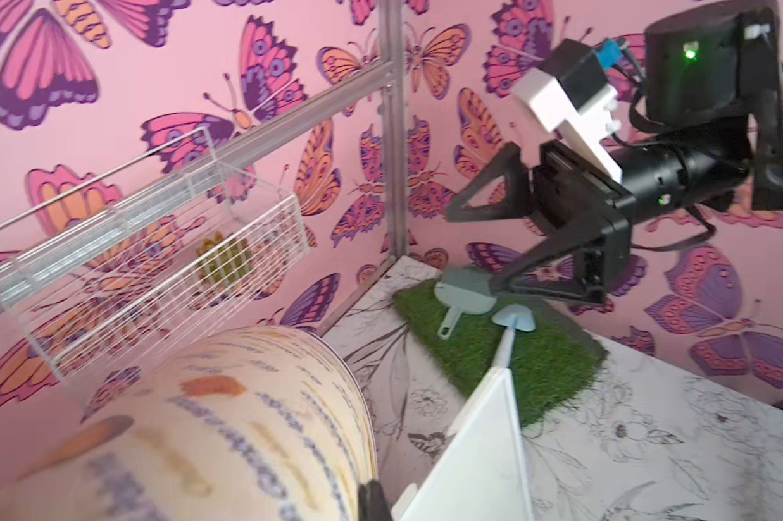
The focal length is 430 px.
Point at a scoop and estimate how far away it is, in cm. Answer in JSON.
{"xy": [462, 290], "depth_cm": 87.0}
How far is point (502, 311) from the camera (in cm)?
81.3
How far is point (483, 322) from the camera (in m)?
0.806
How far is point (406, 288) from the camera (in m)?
0.928
